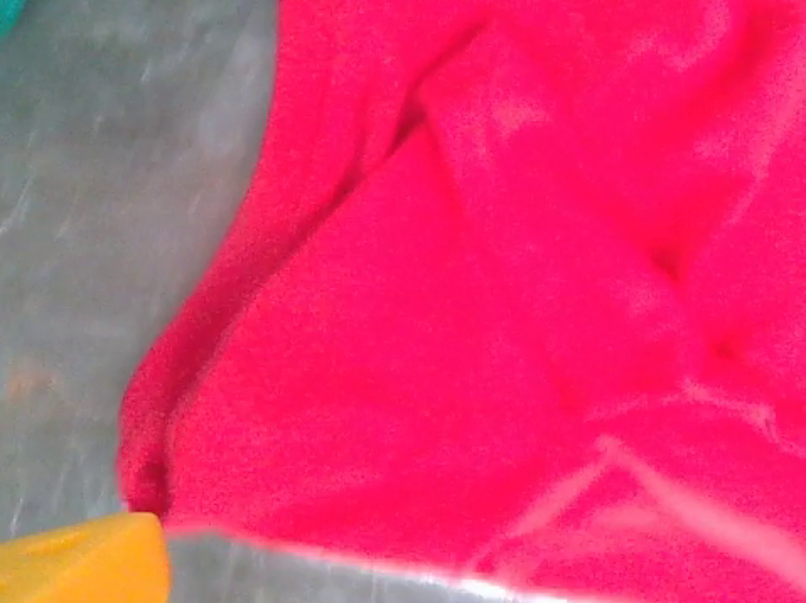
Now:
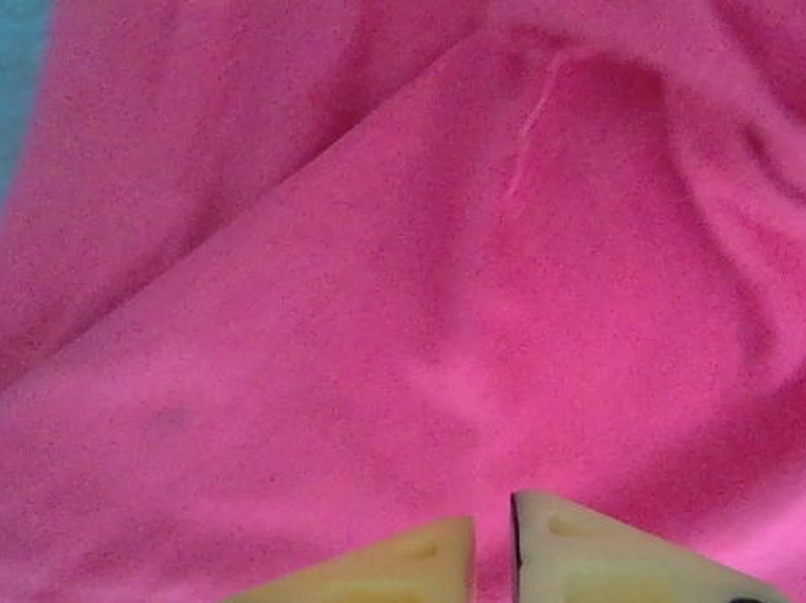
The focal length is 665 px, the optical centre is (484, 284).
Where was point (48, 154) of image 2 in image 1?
[229, 264]
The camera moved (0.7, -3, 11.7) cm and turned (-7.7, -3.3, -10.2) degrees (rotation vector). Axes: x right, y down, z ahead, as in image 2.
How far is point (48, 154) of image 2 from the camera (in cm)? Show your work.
Same point in image 1: (229, 264)
Lens distortion: small
Corrected for the turn = (229, 264) rotated by (7.7, 3.3, 10.2) degrees = (283, 134)
Parallax in x = 283 - 48 = 235 px
Pixels from centre = 283 - 484 = -201 px
Depth = (focal length * move right - pixels from centre * move ahead) / parallax = (665 * 0.7 - (-201) * 11.7) / 235 = (465.5 - (-2351.7)) / 235 = 2817.2 / 235 = 12.0 cm
